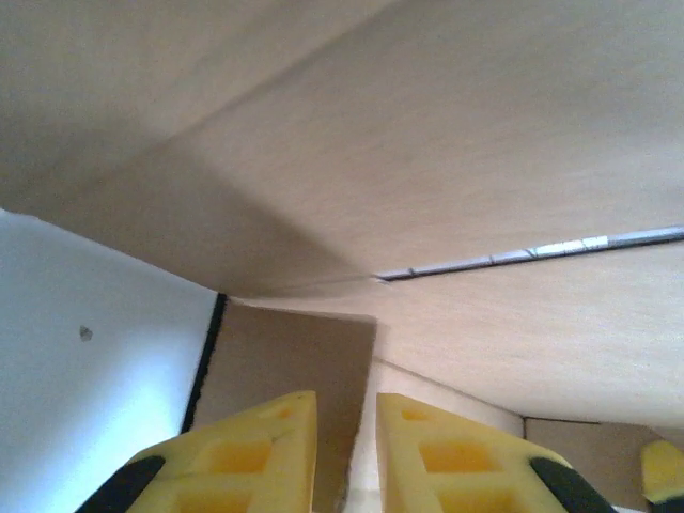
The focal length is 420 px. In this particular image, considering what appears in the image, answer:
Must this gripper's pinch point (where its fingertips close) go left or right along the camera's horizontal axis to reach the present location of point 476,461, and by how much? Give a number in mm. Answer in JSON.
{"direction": "right", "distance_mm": 22}

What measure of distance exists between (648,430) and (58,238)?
331mm

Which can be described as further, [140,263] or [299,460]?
[140,263]

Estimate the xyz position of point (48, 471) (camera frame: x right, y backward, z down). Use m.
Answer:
(-0.062, -0.089, 0.045)

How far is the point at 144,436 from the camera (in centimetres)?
10.5

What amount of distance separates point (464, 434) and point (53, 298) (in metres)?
0.09

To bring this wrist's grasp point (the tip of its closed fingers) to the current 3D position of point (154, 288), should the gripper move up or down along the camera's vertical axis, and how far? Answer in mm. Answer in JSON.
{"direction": "up", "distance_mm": 27}

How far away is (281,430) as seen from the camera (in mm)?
73

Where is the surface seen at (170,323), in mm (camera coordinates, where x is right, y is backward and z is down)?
(-45, -113, 17)

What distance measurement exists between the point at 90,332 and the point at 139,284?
1.6 cm

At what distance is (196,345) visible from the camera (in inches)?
4.64

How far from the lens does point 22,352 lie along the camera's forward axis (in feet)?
0.29

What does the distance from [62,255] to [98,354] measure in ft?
0.08

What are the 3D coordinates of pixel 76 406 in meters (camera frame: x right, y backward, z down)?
(-0.059, -0.094, 0.033)

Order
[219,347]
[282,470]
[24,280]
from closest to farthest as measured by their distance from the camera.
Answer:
[282,470]
[24,280]
[219,347]

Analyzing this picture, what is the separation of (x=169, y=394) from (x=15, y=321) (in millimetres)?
40

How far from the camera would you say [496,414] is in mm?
273

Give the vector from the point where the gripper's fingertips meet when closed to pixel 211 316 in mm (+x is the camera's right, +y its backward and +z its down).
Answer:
(-39, -29, -17)

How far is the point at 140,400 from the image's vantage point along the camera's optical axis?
0.10 meters

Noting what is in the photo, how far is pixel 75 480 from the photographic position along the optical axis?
9.3 cm

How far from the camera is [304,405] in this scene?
0.270ft

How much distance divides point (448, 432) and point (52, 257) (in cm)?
9.0

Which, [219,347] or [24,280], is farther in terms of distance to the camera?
[219,347]

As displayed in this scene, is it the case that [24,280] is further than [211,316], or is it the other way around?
[211,316]

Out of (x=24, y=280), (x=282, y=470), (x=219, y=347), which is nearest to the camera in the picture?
(x=282, y=470)

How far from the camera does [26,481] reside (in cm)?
8.6

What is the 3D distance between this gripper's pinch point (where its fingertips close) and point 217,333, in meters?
0.05
